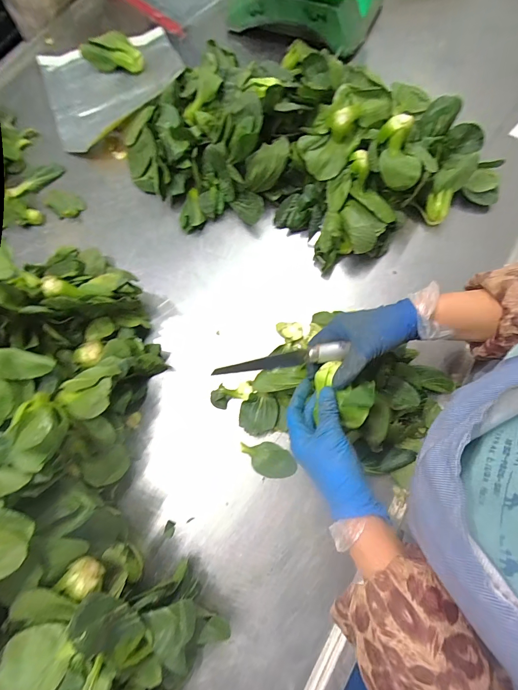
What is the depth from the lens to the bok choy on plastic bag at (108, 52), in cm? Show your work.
Opposite edges: (80, 50), (142, 54)
Actual size parallel to the image plane ≈ 12.5 cm
Size in the image = √((142 − 80)² + (54 − 50)²) = 62 px
Focal length ≈ 320 px
Depth = focal length × actual size / size in the image = 320 × 12.5 / 62 = 64.5 cm
